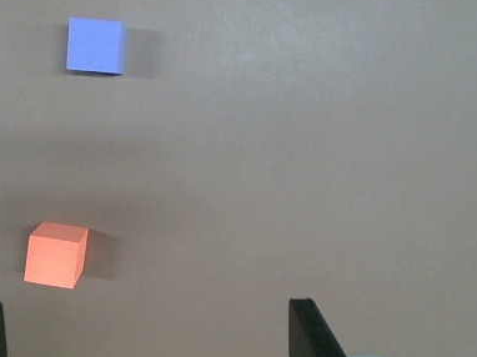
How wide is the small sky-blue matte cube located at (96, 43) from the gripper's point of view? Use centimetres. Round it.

around 7 centimetres

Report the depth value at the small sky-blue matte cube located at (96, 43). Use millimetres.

around 561 millimetres

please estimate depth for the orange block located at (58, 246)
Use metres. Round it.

around 0.59 metres

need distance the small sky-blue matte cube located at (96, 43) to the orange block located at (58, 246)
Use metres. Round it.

around 0.25 metres

